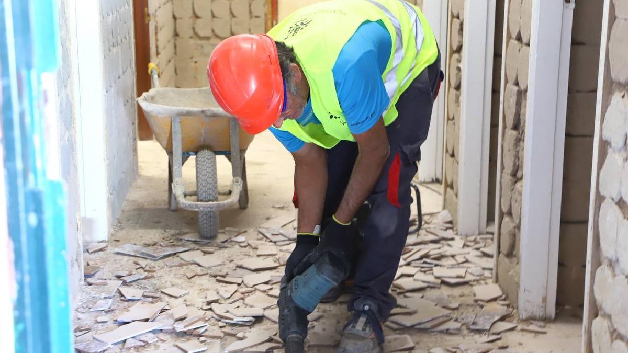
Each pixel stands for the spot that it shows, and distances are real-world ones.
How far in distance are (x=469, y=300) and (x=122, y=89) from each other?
2.58m

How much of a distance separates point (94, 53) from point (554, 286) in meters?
2.53

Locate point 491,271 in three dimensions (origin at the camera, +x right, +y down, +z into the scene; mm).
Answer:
(876, 468, 3605)

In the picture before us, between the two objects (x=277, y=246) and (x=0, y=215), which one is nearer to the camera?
(x=0, y=215)

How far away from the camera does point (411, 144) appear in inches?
111

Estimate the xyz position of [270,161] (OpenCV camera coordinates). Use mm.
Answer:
(-339, -115, 5734)

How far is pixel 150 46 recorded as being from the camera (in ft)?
19.5

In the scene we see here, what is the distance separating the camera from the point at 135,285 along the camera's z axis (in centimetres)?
346

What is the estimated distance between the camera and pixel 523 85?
9.70ft

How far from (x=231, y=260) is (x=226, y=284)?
30 centimetres

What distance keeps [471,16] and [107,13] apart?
2023 millimetres

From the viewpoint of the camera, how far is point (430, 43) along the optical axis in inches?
112

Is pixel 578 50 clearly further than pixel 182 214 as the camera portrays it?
No

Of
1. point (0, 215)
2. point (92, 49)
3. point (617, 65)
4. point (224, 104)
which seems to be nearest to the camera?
point (0, 215)

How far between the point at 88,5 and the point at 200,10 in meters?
3.52

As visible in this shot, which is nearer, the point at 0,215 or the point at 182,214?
the point at 0,215

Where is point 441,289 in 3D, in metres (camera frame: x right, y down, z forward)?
(0.60, 0.53, 3.42)

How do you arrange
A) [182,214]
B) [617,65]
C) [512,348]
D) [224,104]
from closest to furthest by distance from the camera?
[617,65]
[224,104]
[512,348]
[182,214]

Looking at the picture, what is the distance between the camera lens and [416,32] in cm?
276

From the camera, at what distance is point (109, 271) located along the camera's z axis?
3.62m

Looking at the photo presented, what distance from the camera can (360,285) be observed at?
288cm

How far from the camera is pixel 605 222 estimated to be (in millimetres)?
2152

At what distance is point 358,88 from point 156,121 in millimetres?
2011
